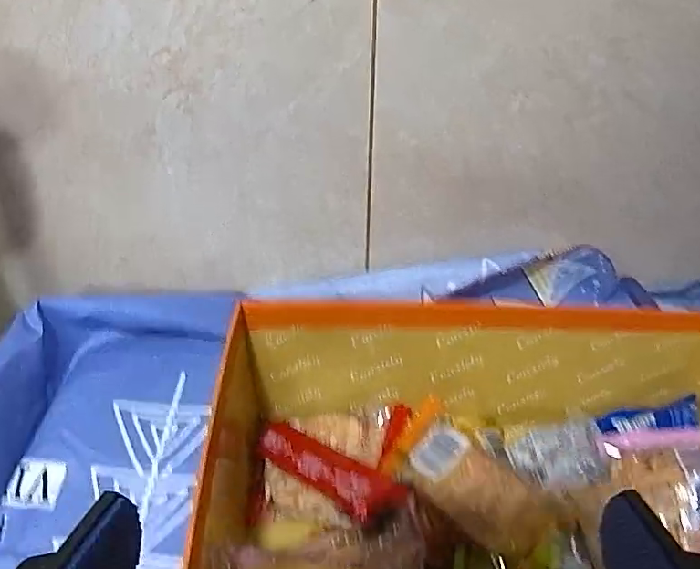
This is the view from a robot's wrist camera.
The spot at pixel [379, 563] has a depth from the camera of 0.233 meters.
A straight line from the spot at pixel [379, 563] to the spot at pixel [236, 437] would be 0.106 meters long.
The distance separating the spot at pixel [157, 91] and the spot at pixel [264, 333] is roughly 0.192 meters.
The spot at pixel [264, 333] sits 0.331 meters from the camera.
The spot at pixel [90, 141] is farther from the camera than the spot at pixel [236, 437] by 0.092 meters.
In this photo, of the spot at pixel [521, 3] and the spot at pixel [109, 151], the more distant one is the spot at pixel [109, 151].
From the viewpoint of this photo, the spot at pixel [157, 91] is 0.368 meters away.
